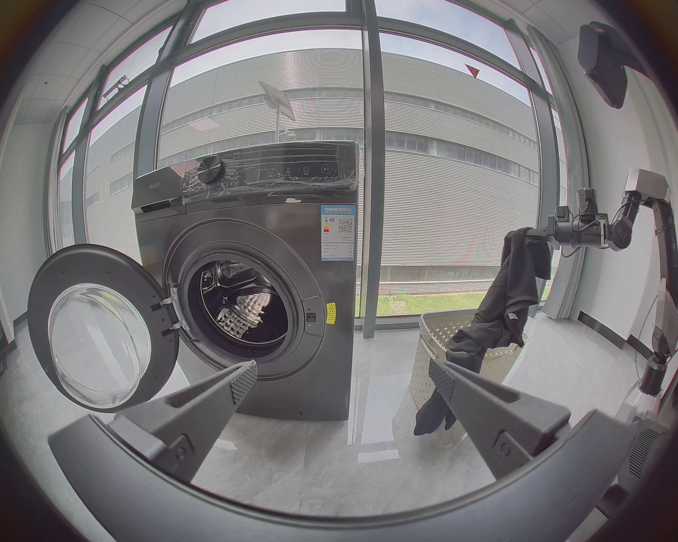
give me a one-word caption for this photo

Laundry

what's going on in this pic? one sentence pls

A robot arm holds a dark piece of clothing over a basket near an open front-loading washing machine, with a gripper's jaws in the foreground and large windows behind.

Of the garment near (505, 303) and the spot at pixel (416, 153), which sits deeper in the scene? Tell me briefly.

The spot at pixel (416, 153), I'd say.

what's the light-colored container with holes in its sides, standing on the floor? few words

A laundry basket

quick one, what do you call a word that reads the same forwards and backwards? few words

A palindrome

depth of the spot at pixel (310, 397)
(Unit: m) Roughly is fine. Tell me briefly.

Roughly 0.49 m from the viewpoint.

